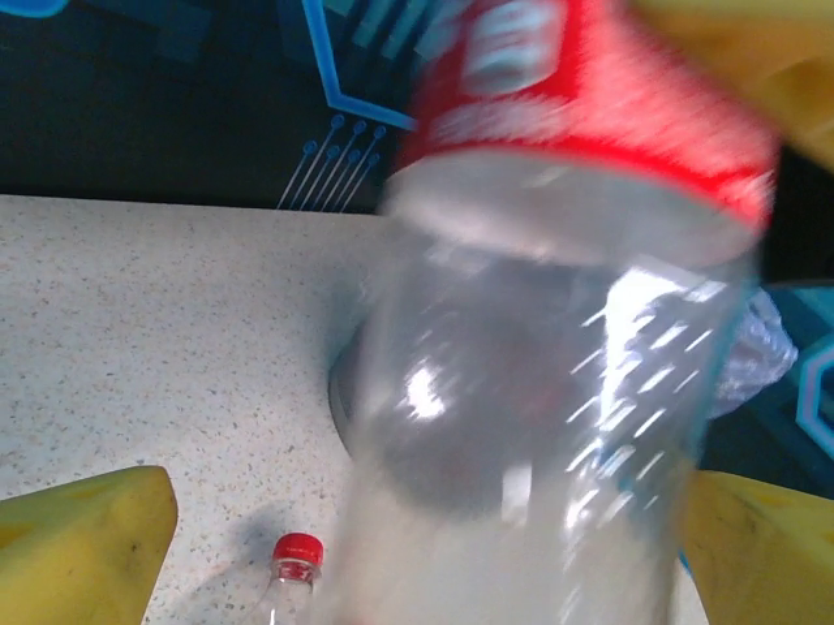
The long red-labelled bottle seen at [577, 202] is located 5.9 centimeters from the end effector's fingertips.
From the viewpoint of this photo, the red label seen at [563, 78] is 6.5 centimeters away.
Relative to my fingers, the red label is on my right.
